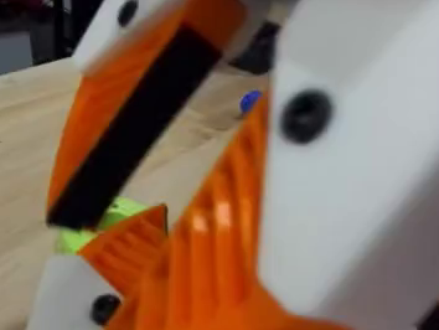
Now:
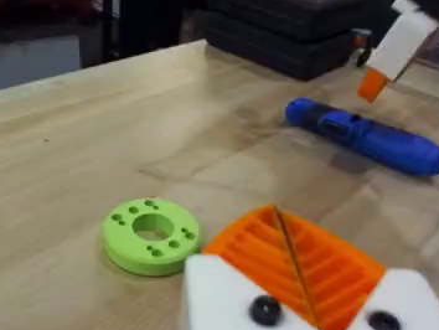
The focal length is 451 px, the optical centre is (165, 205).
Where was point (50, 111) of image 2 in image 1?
[0, 110]
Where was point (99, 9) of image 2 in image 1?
[50, 4]
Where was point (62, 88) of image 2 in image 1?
[13, 87]
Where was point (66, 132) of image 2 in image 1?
[18, 131]
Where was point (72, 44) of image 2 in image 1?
[23, 40]
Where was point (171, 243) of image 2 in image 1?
hidden
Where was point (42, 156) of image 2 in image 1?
out of view
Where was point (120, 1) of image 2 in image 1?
out of view
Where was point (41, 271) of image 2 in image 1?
out of view
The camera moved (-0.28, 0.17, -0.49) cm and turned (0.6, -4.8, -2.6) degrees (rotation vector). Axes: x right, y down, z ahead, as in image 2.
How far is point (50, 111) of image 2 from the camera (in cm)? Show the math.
Match in image 1: (0, 110)
Lens distortion: small
Without the rotation = (0, 110) rotated by (-0.6, 4.8, 2.6) degrees = (46, 111)
Disparity in x = 46 - 50 = -4 px, too small to triangulate
Depth: about 61.0 cm
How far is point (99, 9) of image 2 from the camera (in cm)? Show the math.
Match in image 1: (50, 4)
Lens distortion: small
Without the rotation = (50, 4) rotated by (-0.6, 4.8, 2.6) degrees = (99, 9)
Disparity in x = 99 - 99 = 0 px, too small to triangulate
Depth: about 219.0 cm
